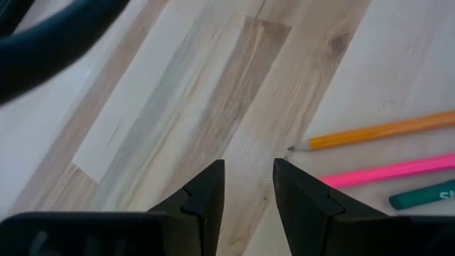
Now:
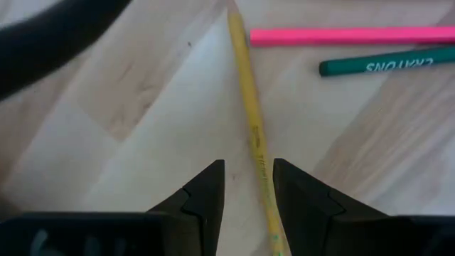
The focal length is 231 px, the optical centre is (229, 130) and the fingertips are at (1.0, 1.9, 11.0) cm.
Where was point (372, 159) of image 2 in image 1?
out of view
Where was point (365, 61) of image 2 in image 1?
[436, 190]
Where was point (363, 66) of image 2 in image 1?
[437, 195]
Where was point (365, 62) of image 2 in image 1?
[438, 191]
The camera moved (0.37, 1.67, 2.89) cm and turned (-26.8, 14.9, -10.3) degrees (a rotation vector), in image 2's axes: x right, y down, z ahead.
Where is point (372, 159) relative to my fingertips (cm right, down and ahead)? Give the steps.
Same point in image 1: out of view, so can't triangulate
Estimated depth ≈ 12.7 cm
Right of the camera = (x - centre x) · depth / focal length = (372 - 229) · 12.7 / 231 = 7.9 cm
Down from the camera = (y - centre y) · depth / focal length = (159 - 130) · 12.7 / 231 = 1.6 cm
From the fingertips = (right, down, depth) - fingertips = (7.9, 1.6, 12.7) - (1.0, 1.9, 11.0) = (6.9, -0.3, 1.7) cm
Between the fingers? no
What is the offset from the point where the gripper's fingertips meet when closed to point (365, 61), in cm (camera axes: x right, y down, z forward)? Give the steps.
Same point in image 1: (436, 190)
Lens distortion: small
With the camera's turn undone = (436, 190) rotated by (26.8, -14.9, 10.3) degrees = (340, 104)
Shift in y = 104 - 61 = 43 px
Pixels from centre = 104 - 130 = -26 px
Depth = (focal length · move down - pixels from centre · move ahead) / shift = (231 · 1.67 - (-26) · 2.89) / 43 = (385.77 - (-75.14)) / 43 = 460.91 / 43 = 10.7 cm
Right of the camera = (x - centre x) · depth / focal length = (365 - 229) · 10.7 / 231 = 6.3 cm
Down from the camera = (y - centre y) · depth / focal length = (61 - 130) · 10.7 / 231 = -3.2 cm
From the fingertips = (right, down, depth) - fingertips = (6.3, -3.2, 10.7) - (1.0, 1.9, 11.0) = (5.3, -5.1, -0.3) cm
Between the fingers? no
